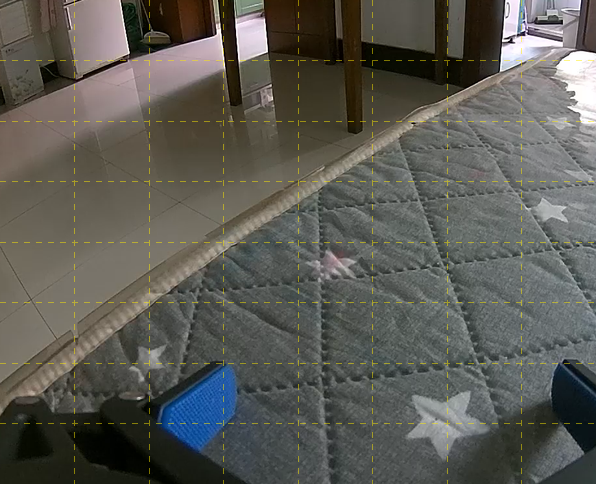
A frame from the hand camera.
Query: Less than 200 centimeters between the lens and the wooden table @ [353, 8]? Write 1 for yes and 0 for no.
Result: 1
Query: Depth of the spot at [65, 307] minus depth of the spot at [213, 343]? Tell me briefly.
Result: It's 107 centimeters farther away.
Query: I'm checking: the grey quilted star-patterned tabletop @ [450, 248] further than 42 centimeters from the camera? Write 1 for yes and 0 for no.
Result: 0
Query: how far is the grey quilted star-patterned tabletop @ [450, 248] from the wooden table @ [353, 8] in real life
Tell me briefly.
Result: Roughly 156 centimeters.
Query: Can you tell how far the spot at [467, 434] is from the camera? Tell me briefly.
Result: Around 14 centimeters.
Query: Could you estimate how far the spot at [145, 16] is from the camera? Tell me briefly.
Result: Roughly 373 centimeters.
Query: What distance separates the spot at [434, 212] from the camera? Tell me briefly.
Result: It's about 23 centimeters away.
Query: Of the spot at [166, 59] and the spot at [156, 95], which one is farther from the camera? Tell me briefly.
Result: The farther one is the spot at [166, 59].
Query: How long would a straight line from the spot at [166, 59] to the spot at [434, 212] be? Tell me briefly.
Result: Around 347 centimeters, point to point.
